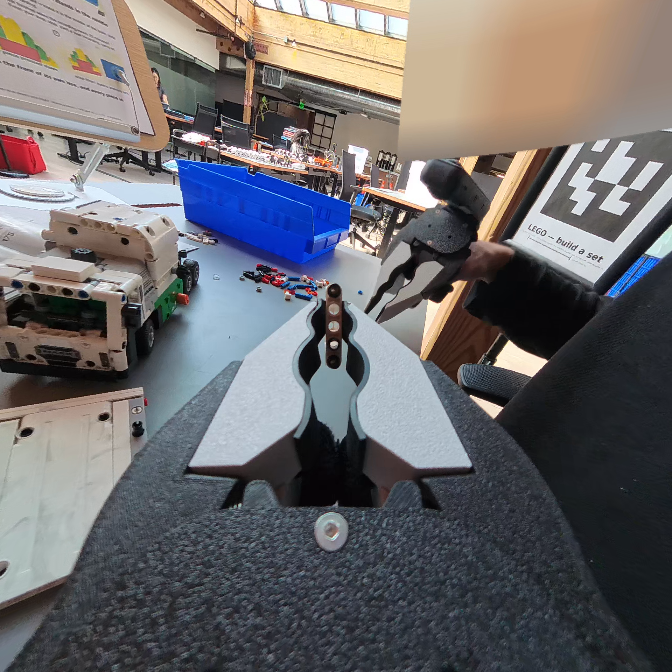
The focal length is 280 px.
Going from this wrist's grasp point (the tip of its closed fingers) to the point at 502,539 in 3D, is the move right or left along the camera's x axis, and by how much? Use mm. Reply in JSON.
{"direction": "right", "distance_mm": 31}

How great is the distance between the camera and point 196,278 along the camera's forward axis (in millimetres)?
354

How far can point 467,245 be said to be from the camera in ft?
1.06

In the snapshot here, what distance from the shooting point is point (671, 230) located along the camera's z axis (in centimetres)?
269.8

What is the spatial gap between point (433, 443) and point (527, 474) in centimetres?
2.0

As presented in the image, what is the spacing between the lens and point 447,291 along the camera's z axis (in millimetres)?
354

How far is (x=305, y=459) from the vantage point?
72mm

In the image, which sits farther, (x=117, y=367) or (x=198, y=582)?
(x=117, y=367)

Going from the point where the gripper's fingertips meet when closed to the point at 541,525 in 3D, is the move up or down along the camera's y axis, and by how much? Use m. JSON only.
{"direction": "down", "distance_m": 0.051}

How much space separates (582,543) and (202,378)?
28.2 cm

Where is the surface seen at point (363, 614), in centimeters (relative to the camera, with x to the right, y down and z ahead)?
(0.4, 4.0, 4.1)

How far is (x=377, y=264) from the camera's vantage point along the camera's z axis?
0.65 m

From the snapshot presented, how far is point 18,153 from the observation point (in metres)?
2.70

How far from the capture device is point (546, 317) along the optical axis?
37.2cm

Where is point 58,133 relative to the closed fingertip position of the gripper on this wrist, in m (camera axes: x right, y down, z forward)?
(-0.372, -0.257, 0.225)

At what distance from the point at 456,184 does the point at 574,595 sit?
292 millimetres

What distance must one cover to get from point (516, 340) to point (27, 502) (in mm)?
494

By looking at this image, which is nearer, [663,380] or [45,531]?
[45,531]

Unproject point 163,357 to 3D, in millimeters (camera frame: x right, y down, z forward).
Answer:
(-148, 18, 242)

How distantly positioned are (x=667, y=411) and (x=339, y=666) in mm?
210

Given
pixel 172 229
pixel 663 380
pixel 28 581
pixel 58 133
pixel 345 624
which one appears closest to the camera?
pixel 345 624

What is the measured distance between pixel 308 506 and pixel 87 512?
0.11m

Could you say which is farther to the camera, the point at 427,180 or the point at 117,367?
the point at 427,180

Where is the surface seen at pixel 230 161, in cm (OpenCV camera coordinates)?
(-117.2, -194.5, 314.2)

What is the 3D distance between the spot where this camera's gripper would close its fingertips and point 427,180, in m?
0.20

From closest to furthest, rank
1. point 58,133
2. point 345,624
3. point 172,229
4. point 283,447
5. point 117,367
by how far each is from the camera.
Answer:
point 345,624 → point 283,447 → point 117,367 → point 172,229 → point 58,133

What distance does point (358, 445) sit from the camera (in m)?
0.07
